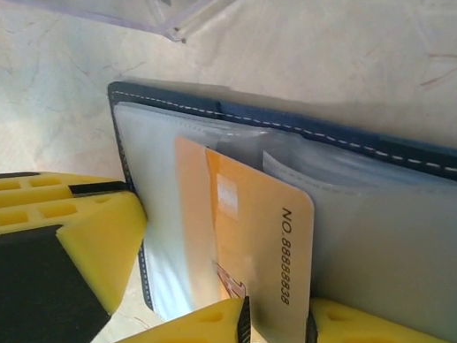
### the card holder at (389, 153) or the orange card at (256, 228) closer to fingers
orange card

